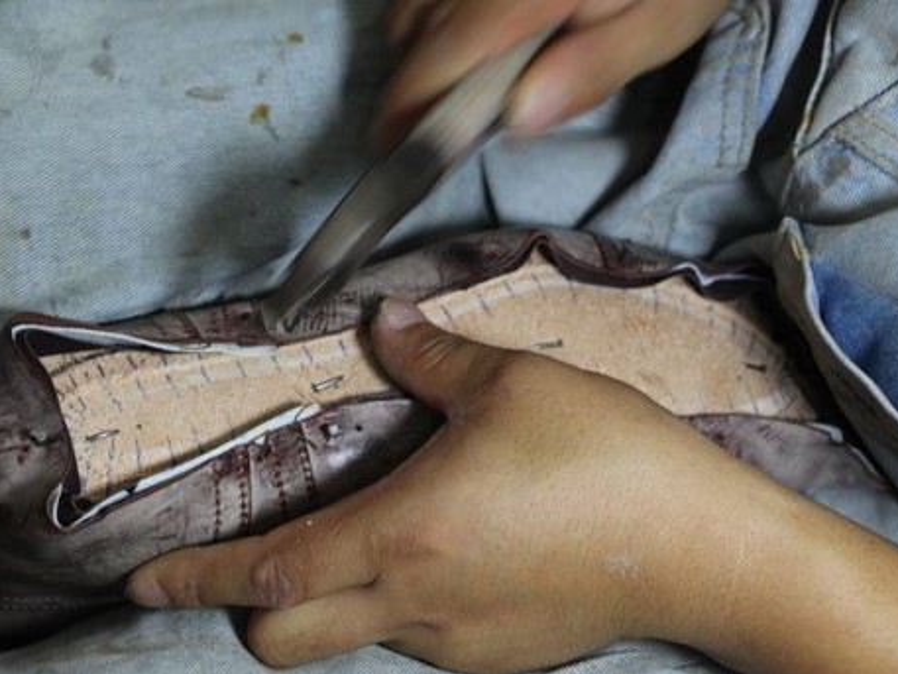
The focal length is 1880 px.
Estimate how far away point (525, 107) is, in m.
0.539
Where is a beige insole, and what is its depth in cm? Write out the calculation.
Position in the image: (338, 366)
Opposite edges: (61, 407), (763, 331)
Apparent size = √((763 - 61)² + (407 - 331)²) = 706 px
True size ≈ 23.0 cm
Distance = focal length × true size / apparent size = 1880 × 23.0 / 706 = 61.2 cm
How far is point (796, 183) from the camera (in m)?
0.625
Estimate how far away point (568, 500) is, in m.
0.556
